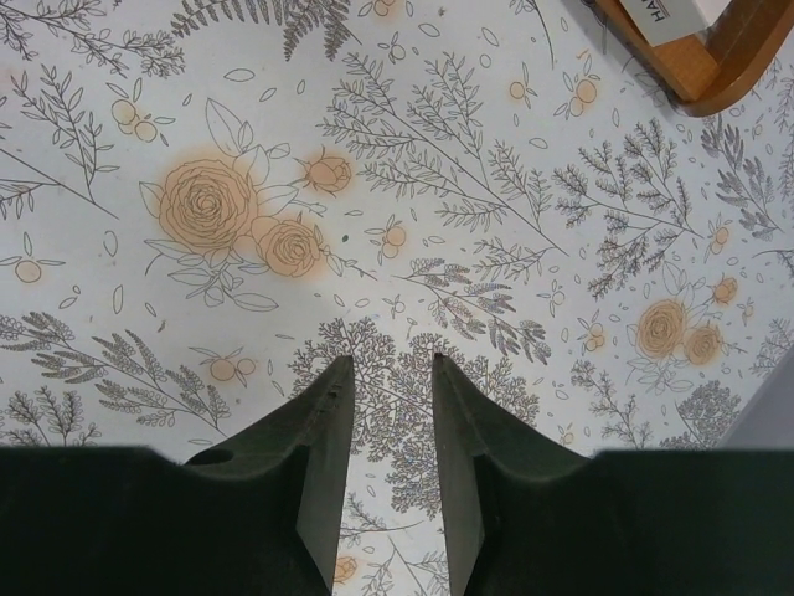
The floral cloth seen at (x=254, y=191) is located 4.6 inches from the end effector's fingertips.
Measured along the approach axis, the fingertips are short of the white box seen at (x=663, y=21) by 6.1 inches.
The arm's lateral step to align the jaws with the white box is 4.7 inches right.
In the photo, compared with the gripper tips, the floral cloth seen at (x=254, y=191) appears higher.
